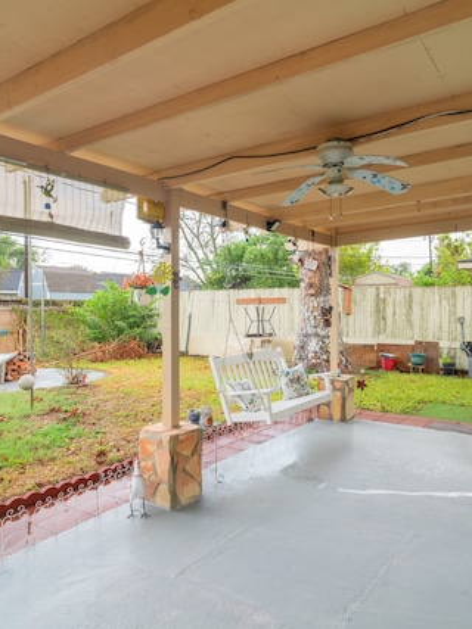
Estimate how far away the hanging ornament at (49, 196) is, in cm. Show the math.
Opposite edges: (46, 177), (51, 210)
Actual size ~ 21.7 cm
Size in pixels = sqrt((51 - 46)**2 + (210 - 177)**2) = 33 px
Focal length ~ 450 px
Distance from the camera = focal length * actual size / size in pixels = 450 * 21.7 / 33 = 295.9 cm
